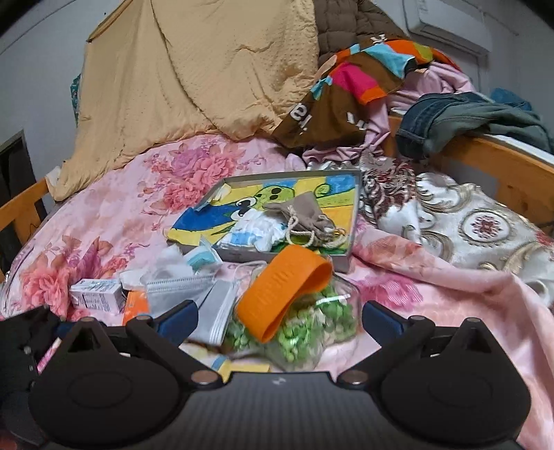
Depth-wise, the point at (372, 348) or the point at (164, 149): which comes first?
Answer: the point at (372, 348)
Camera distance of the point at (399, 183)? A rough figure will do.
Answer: ~397mm
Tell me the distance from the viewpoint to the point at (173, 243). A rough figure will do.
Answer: ~462mm
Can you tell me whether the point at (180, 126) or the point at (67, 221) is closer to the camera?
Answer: the point at (67, 221)
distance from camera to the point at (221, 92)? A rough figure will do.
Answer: ~873mm
